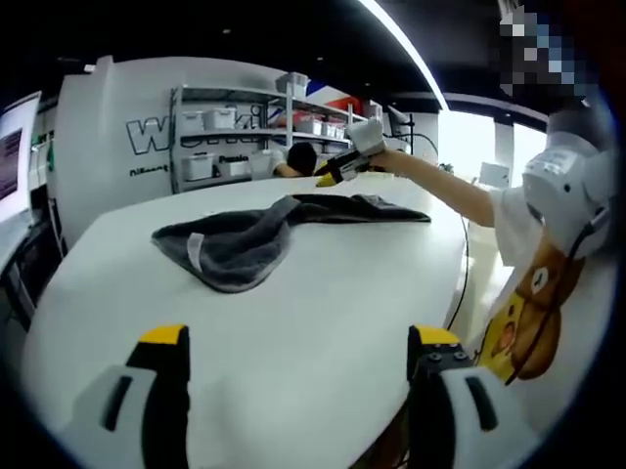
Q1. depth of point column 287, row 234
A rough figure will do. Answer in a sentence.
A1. Point column 287, row 234 lies at roughly 15 in from the camera.

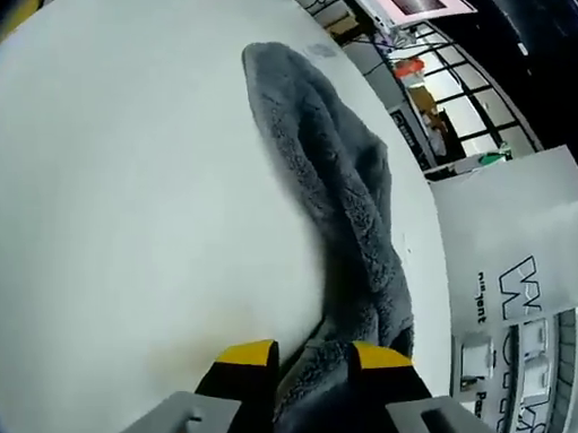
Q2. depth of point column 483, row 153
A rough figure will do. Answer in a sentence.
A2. Point column 483, row 153 lies at roughly 67 in from the camera.

